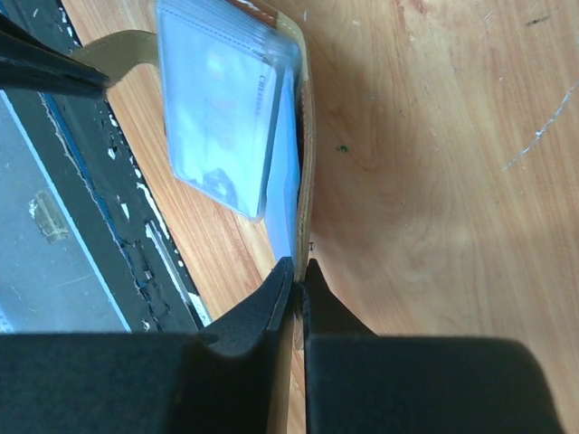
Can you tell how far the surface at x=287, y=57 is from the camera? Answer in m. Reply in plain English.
The depth of the surface at x=287, y=57 is 0.145m.
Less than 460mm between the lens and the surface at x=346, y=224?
Yes.
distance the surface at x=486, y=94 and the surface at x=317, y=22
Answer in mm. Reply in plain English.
The estimated distance from the surface at x=317, y=22 to the surface at x=486, y=94 is 76mm.
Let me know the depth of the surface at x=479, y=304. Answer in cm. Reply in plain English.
Looking through the camera, the surface at x=479, y=304 is about 16.9cm away.
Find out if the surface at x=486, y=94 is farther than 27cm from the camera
No.
